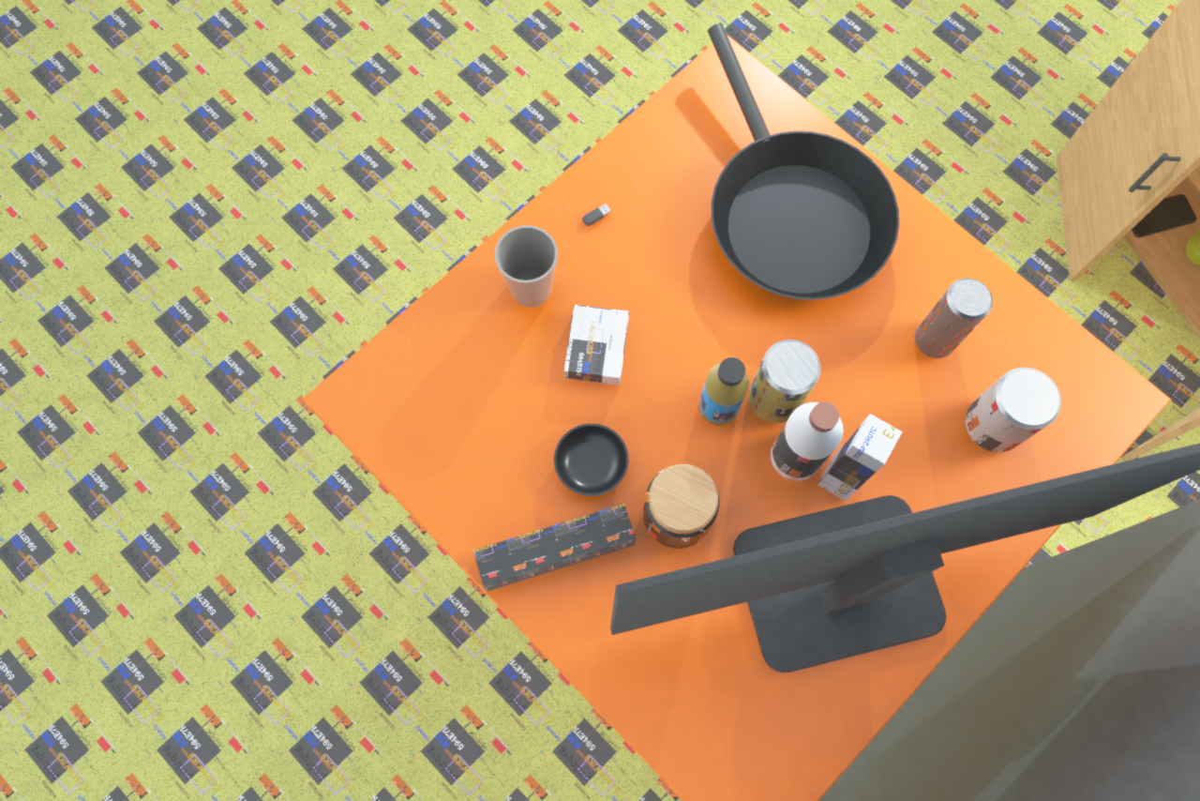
sensor-to-bottle at <806, 440> distance (mm): 1128
sensor-to-cup at <527, 263> distance (mm): 1315
distance between the spot at pixel <1017, 409> and the cup at <527, 263> (mm): 612
the jar at <681, 506> z distance from camera (mm): 1146
distance between the jar at <681, 506> and the bottle at <806, 440> (mm): 155
sensor-to-spot at pixel <681, 609> distance (mm): 1016
camera-to-spot at pixel <133, 123> distance (mm): 2352
